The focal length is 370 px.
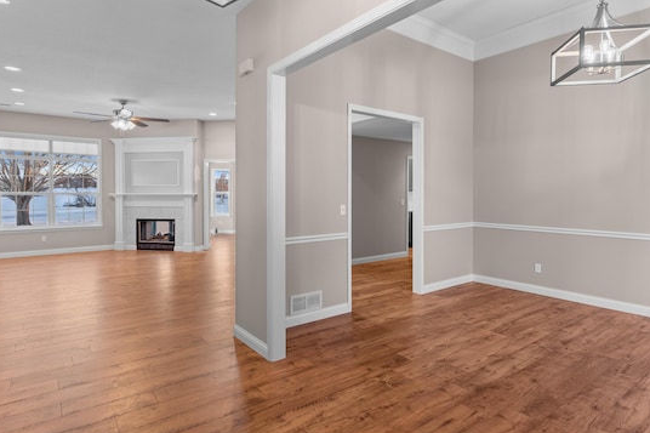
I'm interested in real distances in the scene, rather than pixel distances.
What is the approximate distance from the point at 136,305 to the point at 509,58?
572 centimetres

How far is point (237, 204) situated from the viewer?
11.1 feet

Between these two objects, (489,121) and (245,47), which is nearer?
(245,47)

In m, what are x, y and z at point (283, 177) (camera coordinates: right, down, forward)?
(-0.33, -0.31, 2.90)

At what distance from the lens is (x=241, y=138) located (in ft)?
10.8

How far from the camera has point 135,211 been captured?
8894 mm

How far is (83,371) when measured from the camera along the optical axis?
2.74 meters

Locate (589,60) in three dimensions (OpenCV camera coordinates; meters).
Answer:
(1.80, -1.06, 2.55)

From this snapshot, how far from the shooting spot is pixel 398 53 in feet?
14.7

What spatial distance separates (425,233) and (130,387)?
362 cm

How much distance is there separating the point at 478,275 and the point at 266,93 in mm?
4121

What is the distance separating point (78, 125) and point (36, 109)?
0.91 m

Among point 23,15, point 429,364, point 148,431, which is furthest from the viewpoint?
point 23,15

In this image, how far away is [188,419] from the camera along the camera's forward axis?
217 cm

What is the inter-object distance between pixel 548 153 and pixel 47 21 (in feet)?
19.0

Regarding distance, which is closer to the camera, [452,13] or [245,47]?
[245,47]

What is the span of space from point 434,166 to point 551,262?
6.06 ft

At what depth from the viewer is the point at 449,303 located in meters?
4.43

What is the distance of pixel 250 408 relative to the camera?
2.29 m

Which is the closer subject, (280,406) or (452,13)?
(280,406)

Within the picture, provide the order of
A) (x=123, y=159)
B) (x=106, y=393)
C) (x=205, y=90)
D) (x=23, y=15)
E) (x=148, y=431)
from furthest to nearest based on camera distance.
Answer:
(x=123, y=159), (x=205, y=90), (x=23, y=15), (x=106, y=393), (x=148, y=431)

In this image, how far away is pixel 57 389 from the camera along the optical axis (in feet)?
8.17

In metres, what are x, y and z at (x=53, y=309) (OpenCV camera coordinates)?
(-3.12, 1.07, 4.19)
